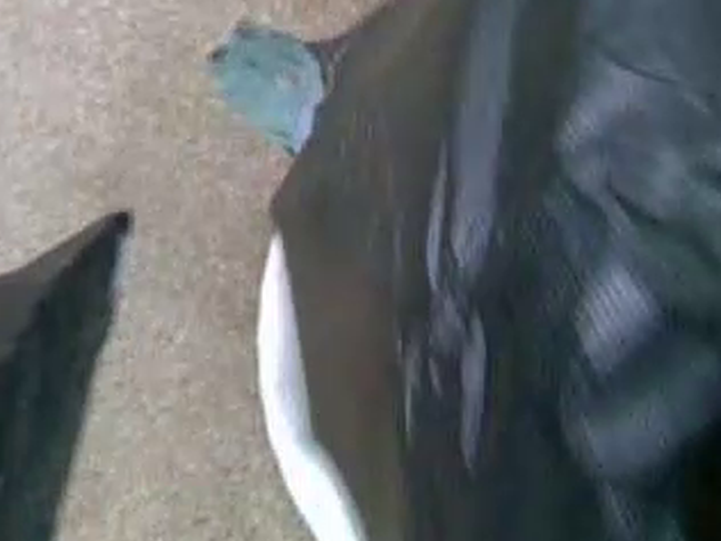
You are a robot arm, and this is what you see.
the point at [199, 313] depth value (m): 0.37
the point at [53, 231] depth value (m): 0.34
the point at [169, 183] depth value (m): 0.37
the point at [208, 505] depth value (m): 0.37
